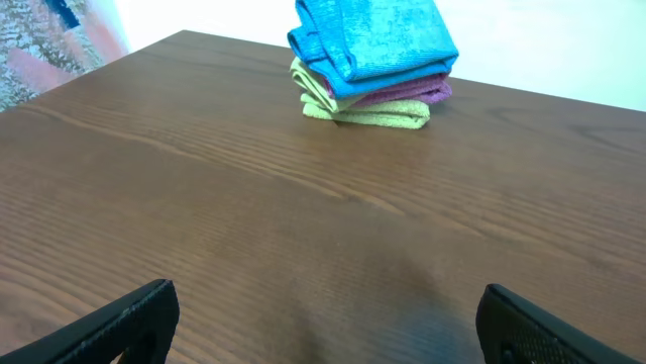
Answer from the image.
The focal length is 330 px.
For the fingers to line up with the light-green folded cloth at pixel (363, 111), the hand should shift 5 centimeters right.
The remaining forward travel before the fingers are even with the purple folded cloth at pixel (404, 94) is 34 centimeters.
Looking through the camera, the light-green folded cloth at pixel (363, 111) is about 42 centimeters away.
Measured against the claw, the purple folded cloth at pixel (404, 94) lies right.
